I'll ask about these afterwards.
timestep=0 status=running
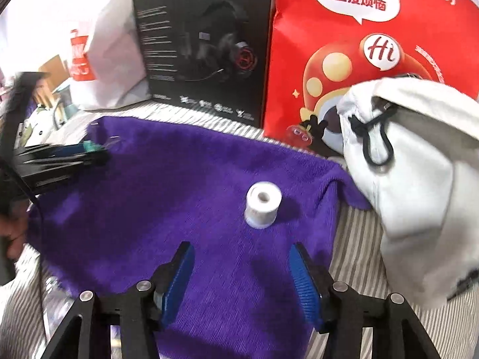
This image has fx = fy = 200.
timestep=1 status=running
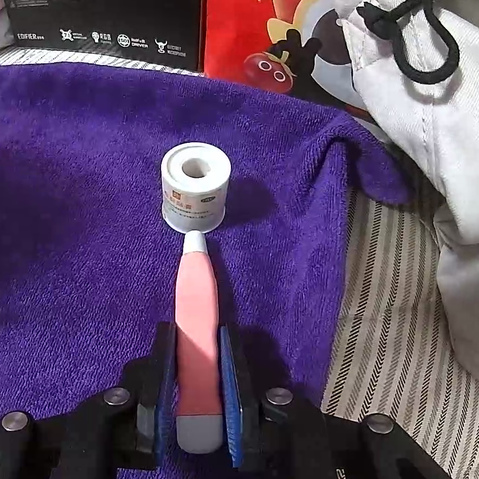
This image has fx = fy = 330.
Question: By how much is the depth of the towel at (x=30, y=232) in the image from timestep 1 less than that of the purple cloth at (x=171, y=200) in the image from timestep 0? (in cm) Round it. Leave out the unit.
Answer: 5

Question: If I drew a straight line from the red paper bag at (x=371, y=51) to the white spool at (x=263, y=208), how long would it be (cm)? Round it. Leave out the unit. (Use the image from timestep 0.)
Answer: 17

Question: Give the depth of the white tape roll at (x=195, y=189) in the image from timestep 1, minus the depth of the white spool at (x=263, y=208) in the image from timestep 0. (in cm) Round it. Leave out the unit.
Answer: -4

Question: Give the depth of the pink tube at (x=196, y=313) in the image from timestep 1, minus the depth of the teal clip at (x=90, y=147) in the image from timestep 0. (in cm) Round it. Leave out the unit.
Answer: -8

